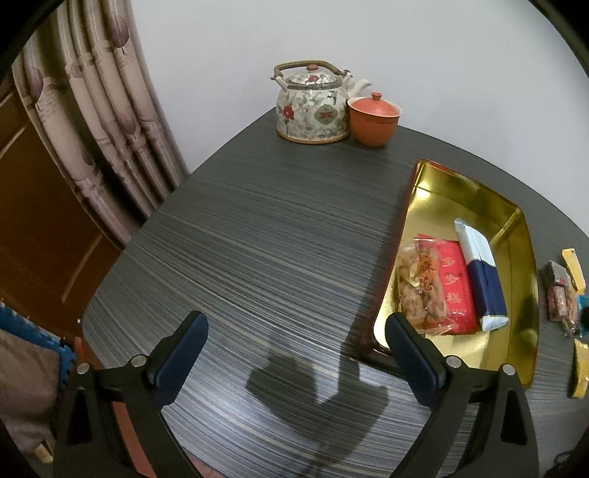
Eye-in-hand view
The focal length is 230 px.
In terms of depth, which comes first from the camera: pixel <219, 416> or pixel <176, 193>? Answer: Pixel <219, 416>.
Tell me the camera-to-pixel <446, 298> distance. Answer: 17.1 centimetres.
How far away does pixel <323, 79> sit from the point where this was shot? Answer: 27.3 centimetres.
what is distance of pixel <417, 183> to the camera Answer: 26.3 centimetres.
